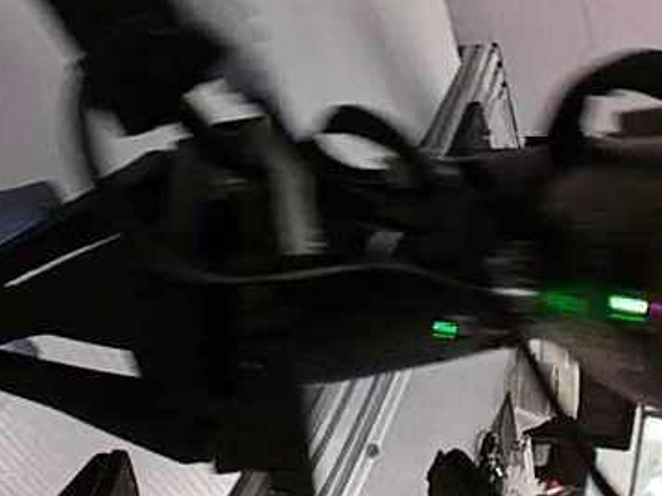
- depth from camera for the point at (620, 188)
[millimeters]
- I'd say 115 millimeters.
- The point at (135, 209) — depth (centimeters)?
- The depth is 16.3 centimeters.
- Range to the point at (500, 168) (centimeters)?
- It's about 14.8 centimeters away.
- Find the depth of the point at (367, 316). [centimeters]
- Roughly 14.5 centimeters.
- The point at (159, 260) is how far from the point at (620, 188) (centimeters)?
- Just about 9.6 centimeters.
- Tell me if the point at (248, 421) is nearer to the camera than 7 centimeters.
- No
